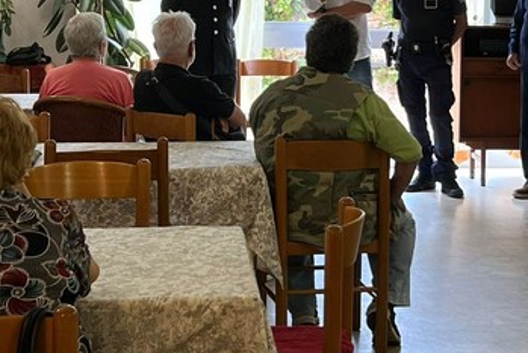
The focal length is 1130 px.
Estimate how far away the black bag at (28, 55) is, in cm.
765.2
